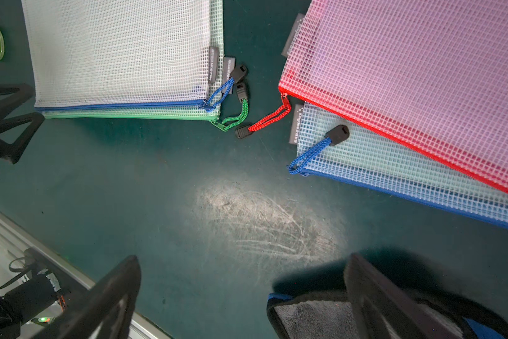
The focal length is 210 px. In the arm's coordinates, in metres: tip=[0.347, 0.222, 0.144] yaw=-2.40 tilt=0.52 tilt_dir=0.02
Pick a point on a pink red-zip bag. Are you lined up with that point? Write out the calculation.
Pink red-zip bag: at (419, 62)
Going straight down, the gripper lands at: (290, 187)
Gap right in the picture ≈ 0.094 m
Gap up in the picture ≈ 0.105 m
Picture right, in the arm's axes = (cos(yaw), sin(yaw)) = (cos(-2.40), sin(-2.40)) = (-0.737, -0.675)
Picture up, in the arm's axes = (-sin(yaw), cos(yaw)) = (0.675, -0.737)
Move = gap right · picture right + gap up · picture up = 0.094 · (-0.737, -0.675) + 0.105 · (0.675, -0.737) = (0.002, -0.141) m
Target = tip + move = (0.347, 0.222) + (0.002, -0.141) = (0.349, 0.081) m
Distance to move = √(0.002² + (-0.141)²) = 0.141 m
Lined up (within 0.02 m)? 0.141 ≥ 0.02, so no
